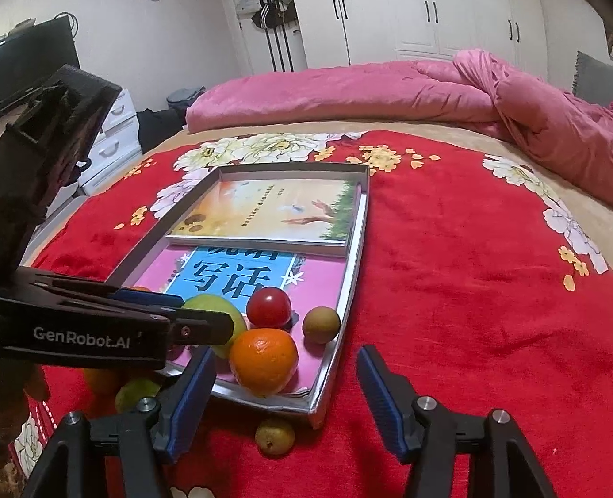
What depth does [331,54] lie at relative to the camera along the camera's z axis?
2.054m

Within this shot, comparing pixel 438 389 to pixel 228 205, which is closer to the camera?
pixel 438 389

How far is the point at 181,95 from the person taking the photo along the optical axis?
73.35 inches

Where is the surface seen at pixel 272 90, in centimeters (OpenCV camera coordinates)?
(-9.1, -46.8, 69.7)

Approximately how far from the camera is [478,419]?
0.063 meters

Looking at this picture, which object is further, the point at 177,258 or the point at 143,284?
the point at 177,258

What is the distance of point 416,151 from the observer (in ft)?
1.270

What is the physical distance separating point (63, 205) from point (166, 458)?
1.411 meters

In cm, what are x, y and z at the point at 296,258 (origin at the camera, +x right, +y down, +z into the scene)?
(-0.9, 0.9, 24.8)

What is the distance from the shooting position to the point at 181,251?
280 millimetres

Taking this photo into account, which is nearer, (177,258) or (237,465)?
(237,465)

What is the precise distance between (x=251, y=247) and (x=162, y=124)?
1615mm

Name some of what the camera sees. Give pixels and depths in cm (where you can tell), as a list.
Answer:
- small pear-like fruit (275, 436): 12.0 cm
- rumpled pink quilt (491, 97)
- red flowered blanket (460, 288): 19.3 cm

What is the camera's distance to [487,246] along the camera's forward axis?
222 millimetres

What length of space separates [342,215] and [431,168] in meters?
0.169

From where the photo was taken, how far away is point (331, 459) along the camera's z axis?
0.116 meters

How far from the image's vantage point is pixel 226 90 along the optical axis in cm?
75.8

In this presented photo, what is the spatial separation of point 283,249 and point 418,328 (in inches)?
5.58
